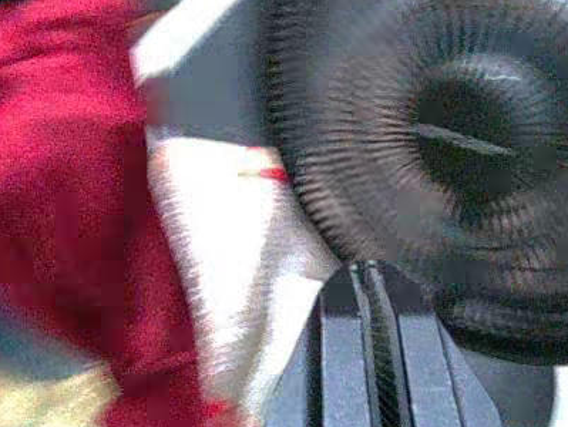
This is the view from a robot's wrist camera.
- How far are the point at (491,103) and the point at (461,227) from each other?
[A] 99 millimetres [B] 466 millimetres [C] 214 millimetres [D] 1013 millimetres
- [A]
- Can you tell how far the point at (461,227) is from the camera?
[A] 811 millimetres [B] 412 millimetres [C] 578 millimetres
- [B]
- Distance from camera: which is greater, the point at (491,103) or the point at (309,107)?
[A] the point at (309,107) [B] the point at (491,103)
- [A]
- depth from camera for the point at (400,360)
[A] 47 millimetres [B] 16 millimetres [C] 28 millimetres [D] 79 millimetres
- [D]
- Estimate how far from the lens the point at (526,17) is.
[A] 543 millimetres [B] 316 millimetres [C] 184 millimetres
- [B]
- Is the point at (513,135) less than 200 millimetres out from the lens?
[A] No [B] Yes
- [A]
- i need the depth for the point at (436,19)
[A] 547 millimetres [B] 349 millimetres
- [B]
